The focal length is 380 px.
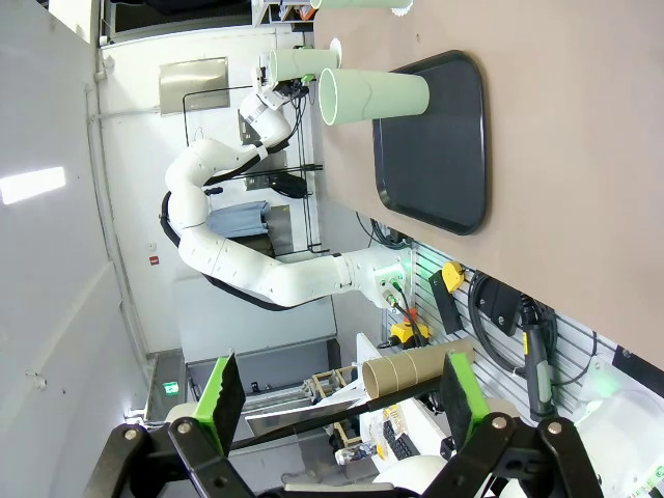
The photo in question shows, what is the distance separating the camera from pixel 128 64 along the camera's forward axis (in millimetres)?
3540

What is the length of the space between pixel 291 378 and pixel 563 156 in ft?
16.902

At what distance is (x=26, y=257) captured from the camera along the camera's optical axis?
2.022 meters

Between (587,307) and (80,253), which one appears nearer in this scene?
(587,307)

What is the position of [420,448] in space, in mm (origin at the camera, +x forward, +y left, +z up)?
(951, -244, -529)

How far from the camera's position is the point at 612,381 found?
423 millimetres

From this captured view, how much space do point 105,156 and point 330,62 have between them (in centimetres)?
398.0

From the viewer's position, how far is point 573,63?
0.284 m

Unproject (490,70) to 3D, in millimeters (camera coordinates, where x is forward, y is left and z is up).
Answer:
(402, -195, 239)

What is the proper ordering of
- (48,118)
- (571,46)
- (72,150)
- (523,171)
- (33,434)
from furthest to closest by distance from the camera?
(72,150) → (48,118) → (33,434) → (523,171) → (571,46)

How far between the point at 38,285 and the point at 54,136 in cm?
135.0

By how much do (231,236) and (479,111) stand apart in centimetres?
391.2

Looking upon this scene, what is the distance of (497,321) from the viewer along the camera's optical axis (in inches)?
26.67

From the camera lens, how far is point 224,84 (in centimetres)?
387.6

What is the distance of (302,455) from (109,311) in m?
2.632

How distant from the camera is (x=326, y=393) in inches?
138.50

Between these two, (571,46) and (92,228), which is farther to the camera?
(92,228)

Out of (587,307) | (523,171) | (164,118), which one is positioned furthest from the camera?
(164,118)

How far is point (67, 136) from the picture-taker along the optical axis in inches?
111.23

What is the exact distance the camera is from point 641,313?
0.265 metres

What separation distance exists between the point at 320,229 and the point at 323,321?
116.9 centimetres

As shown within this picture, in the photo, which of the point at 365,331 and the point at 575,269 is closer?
the point at 575,269

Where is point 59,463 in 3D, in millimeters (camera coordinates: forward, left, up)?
(1783, 1856, -1370)
